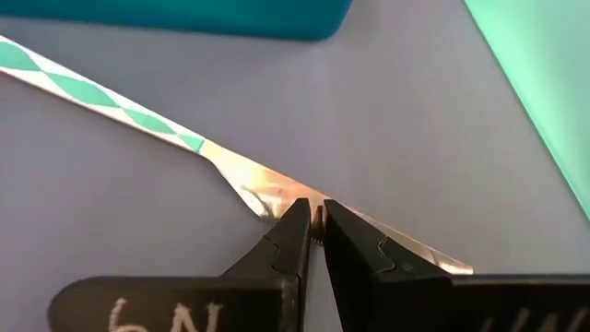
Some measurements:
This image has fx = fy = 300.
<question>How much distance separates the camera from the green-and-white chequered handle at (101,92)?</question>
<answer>0.12 m.</answer>
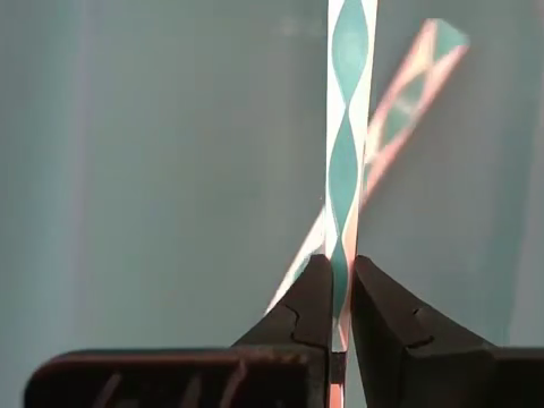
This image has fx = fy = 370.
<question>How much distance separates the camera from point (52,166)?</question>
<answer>0.13 m.</answer>
